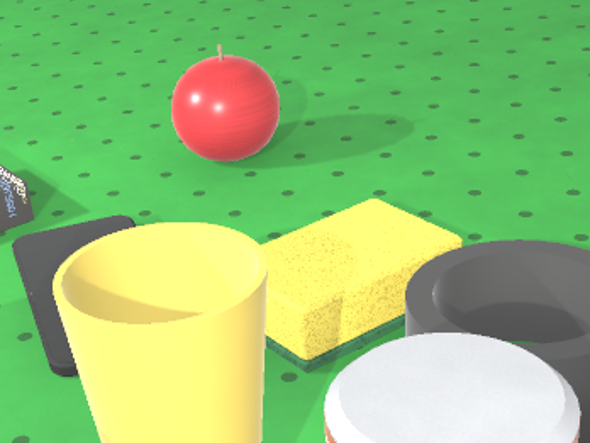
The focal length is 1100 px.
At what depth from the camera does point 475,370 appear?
298 mm

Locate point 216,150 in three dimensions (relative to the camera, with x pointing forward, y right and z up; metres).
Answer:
(0.714, -0.051, 0.045)

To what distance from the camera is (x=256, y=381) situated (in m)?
0.387

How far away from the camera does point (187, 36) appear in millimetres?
992

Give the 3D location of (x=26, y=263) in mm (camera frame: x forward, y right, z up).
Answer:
(611, -151, -23)

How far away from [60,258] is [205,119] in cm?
14.4

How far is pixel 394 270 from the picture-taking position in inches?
20.77

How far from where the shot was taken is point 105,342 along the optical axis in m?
0.354

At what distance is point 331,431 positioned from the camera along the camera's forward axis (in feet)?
0.930

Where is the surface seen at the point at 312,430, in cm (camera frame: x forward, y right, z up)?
(47.5, 0.8, -9.0)

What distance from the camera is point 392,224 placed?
567 mm

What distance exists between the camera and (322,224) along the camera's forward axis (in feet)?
1.876

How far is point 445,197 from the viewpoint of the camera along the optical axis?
67.1 cm
